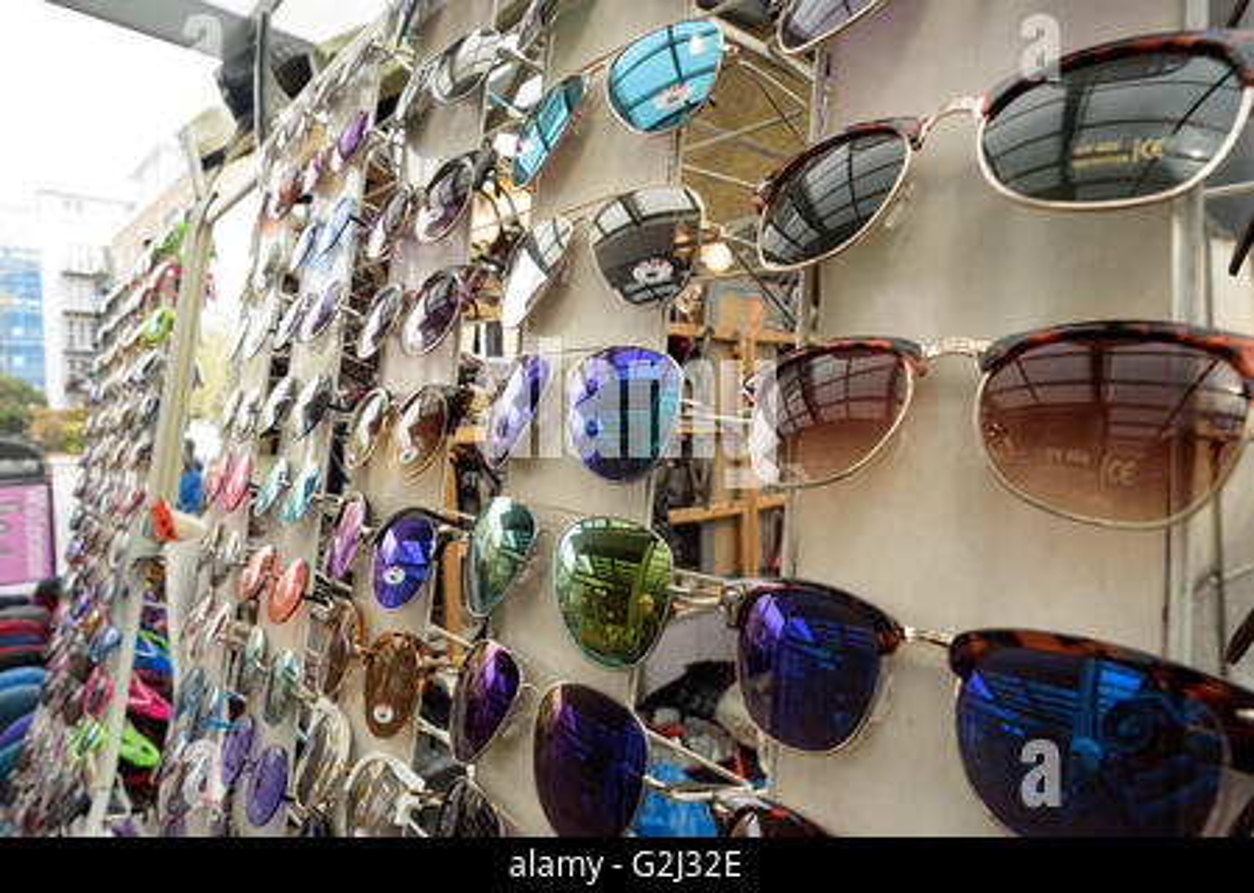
I'm wondering how far the sunglasses at <568, 746> is from the sunglasses lens at <1085, 743>. (in meters)
As the crow flies, the sunglasses lens at <1085, 743> to the sunglasses at <568, 746> is 0.159 m.
What's the span of the sunglasses lens at <1085, 743> along its longest direction? (in meters)
The longest measurement of the sunglasses lens at <1085, 743> is around 0.062 m.
From where this photo was taken, how far away is the sunglasses lens at <1085, 743>? (in meters)
The range from the camera to the sunglasses lens at <1085, 743> is 0.153 m.
